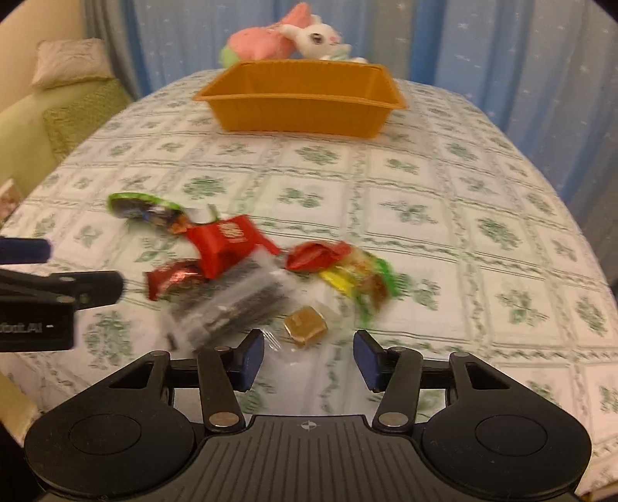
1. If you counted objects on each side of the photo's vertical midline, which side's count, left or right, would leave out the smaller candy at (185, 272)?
Right.
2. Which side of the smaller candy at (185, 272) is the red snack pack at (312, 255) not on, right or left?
Left.
